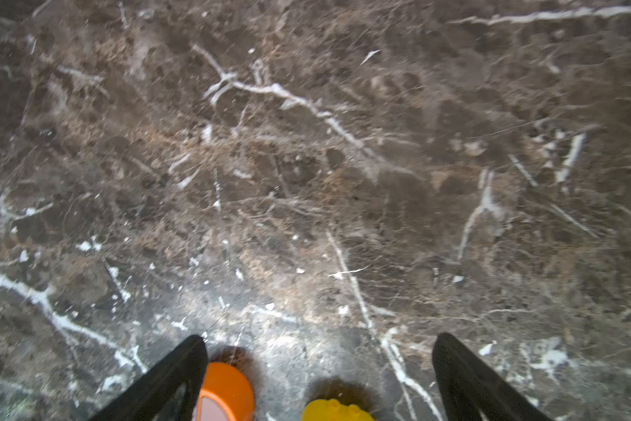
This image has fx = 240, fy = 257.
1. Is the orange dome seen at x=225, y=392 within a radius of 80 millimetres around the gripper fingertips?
no
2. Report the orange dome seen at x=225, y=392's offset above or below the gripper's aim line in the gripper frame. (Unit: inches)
4.3 inches down
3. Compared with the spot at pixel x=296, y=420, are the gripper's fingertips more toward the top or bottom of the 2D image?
top
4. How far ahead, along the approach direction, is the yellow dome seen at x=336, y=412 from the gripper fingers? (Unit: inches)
1.4 inches
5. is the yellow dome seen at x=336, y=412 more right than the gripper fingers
yes
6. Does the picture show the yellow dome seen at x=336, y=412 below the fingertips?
yes
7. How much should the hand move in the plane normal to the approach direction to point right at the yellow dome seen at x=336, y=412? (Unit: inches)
0.5 inches to the right / 4.7 inches down
